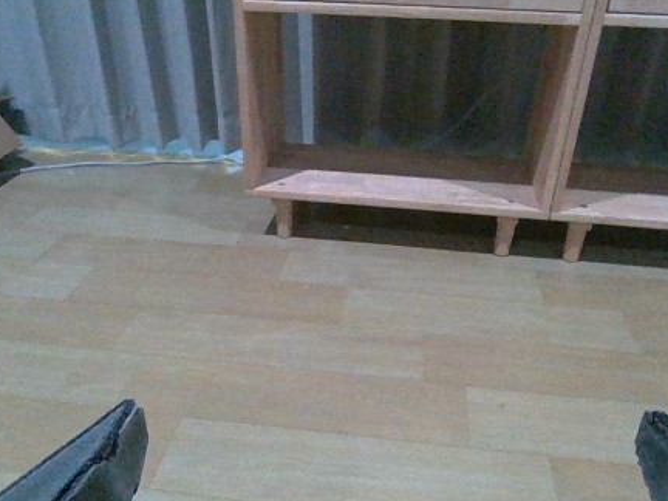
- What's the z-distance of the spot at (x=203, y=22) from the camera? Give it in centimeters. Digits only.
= 158.3
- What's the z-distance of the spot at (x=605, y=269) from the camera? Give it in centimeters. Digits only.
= 124.3
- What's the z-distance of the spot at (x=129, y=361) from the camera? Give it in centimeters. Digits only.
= 94.7
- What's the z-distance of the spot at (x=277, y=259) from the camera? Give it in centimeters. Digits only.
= 125.5
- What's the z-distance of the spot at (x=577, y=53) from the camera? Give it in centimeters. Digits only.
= 106.5
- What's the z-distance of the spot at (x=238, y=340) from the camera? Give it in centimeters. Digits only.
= 99.9
